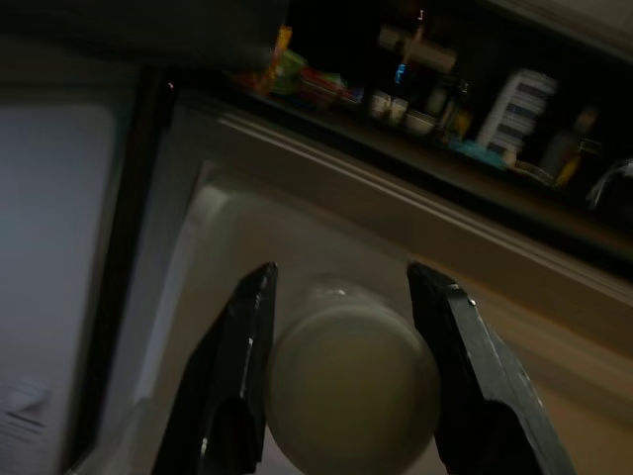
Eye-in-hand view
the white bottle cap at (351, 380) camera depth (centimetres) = 7.7
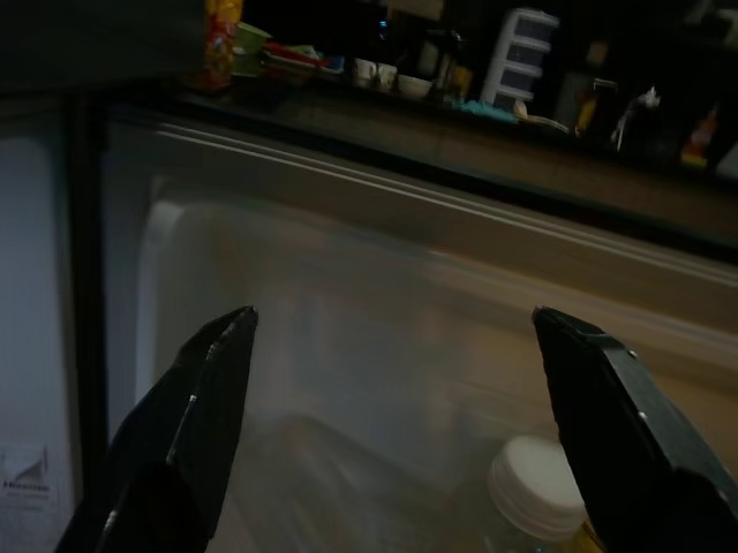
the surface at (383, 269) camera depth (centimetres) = 25.1
